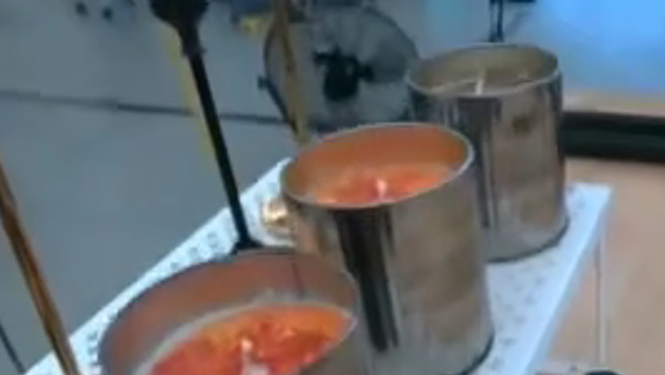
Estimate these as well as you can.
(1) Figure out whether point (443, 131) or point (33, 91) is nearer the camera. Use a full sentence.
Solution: Looking at point (33, 91) and point (443, 131), what sits nearer the lens is point (443, 131).
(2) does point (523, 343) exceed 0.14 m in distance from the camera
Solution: yes
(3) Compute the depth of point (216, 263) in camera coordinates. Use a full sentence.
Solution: Looking through the camera, point (216, 263) is about 0.271 m away.
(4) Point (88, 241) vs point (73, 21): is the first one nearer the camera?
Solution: yes
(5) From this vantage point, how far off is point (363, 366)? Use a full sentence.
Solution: Seen from the camera, point (363, 366) lies at a depth of 0.229 m.
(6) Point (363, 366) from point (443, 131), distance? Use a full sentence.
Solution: Between point (363, 366) and point (443, 131), the distance is 0.131 m.
